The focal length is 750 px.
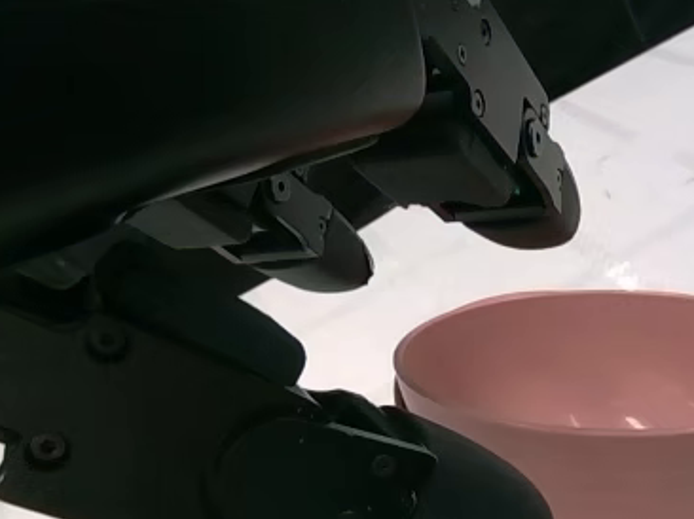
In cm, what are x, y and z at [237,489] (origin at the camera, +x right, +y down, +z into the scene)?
(-1.3, 2.8, 9.3)

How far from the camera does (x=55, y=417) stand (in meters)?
0.08

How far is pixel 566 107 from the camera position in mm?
557

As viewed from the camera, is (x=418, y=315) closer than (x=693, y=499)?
No

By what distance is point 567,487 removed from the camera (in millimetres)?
158

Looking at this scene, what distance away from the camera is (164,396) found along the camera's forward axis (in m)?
0.09

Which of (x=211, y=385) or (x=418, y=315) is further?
(x=418, y=315)

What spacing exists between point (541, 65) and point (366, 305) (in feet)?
1.60

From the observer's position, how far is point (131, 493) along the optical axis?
3.49 inches

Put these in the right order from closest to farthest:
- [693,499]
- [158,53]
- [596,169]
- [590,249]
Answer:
1. [158,53]
2. [693,499]
3. [590,249]
4. [596,169]

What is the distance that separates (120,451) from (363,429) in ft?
0.10

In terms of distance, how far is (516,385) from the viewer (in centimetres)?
24.8

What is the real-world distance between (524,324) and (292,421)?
17.8 centimetres

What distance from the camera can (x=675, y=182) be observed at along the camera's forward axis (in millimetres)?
418

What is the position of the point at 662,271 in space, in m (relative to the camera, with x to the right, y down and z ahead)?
(0.156, 0.006, 0.357)

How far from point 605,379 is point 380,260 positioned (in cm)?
23.9

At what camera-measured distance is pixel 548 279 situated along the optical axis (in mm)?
391

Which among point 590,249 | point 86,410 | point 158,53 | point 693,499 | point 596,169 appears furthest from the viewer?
point 596,169

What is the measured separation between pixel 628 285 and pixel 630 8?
0.58 metres

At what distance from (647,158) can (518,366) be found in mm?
258

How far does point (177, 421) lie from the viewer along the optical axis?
0.297 ft

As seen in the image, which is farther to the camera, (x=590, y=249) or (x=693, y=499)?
(x=590, y=249)

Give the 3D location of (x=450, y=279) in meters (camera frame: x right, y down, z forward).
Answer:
(0.060, 0.012, 0.430)
